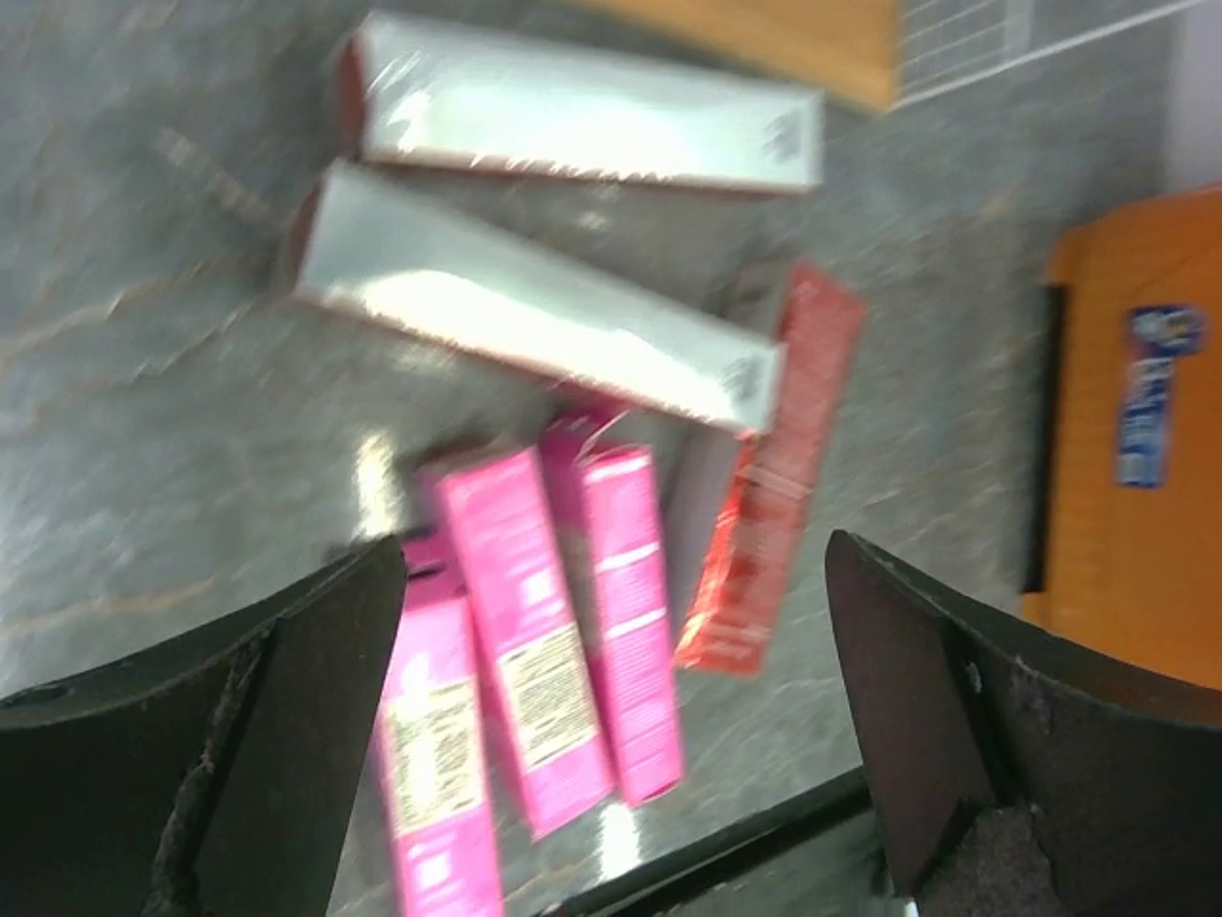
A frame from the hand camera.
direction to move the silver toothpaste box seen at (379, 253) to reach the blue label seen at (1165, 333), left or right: right
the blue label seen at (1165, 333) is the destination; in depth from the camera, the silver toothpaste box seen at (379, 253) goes farther
